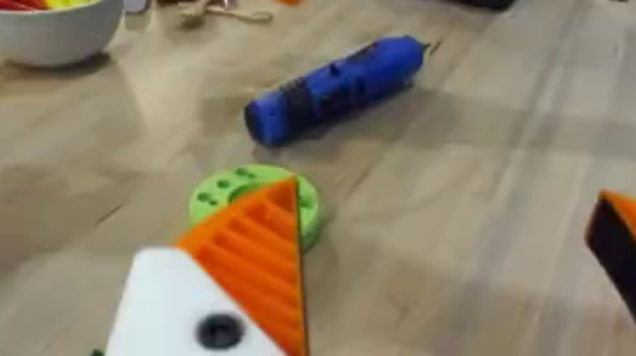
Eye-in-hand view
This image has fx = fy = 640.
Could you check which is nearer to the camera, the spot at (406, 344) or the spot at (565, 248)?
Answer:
It looks like the spot at (406, 344) is nearer.
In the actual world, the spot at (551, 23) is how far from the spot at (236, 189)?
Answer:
About 19.7 inches.
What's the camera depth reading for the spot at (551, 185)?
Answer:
Somewhere near 19.3 inches.
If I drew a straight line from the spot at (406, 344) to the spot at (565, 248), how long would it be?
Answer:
Around 5.7 inches, point to point.
